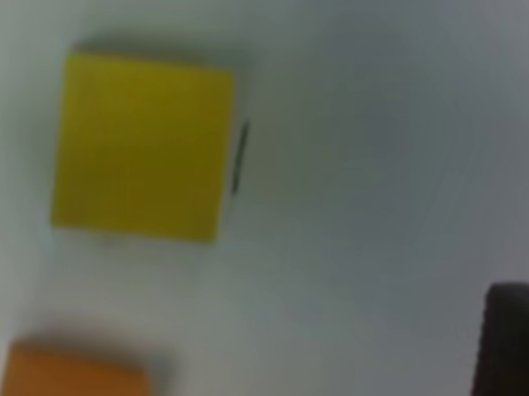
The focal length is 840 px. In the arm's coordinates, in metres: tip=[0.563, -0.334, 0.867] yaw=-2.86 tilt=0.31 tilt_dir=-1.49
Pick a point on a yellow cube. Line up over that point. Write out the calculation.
Yellow cube: pixel (144, 147)
Where the gripper would land: (139, 232)
Offset right in the picture ≈ 0.000 m
Offset up in the picture ≈ 0.020 m
Picture right, in the arm's axes = (cos(yaw), sin(yaw)) = (cos(-2.86), sin(-2.86)) = (-0.961, -0.278)
Picture up, in the arm's axes = (-sin(yaw), cos(yaw)) = (0.278, -0.961)
Move = offset right × picture right + offset up × picture up = 0.000 × (-0.961, -0.278) + 0.020 × (0.278, -0.961) = (0.006, -0.019) m
New position = tip + move = (0.563, -0.334) + (0.006, -0.019) = (0.569, -0.353) m
Length of the move = √(0.006² + (-0.019)²) = 0.01992 m
Lined up to begin with (within 0.02 m)? 0.01992 < 0.02, so yes
